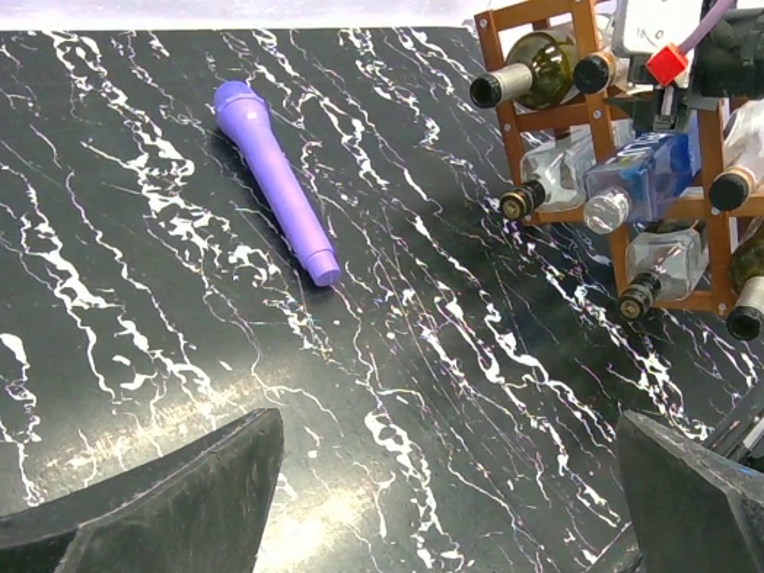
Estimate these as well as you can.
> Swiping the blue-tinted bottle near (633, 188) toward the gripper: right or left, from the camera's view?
left
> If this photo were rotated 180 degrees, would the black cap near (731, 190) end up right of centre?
no
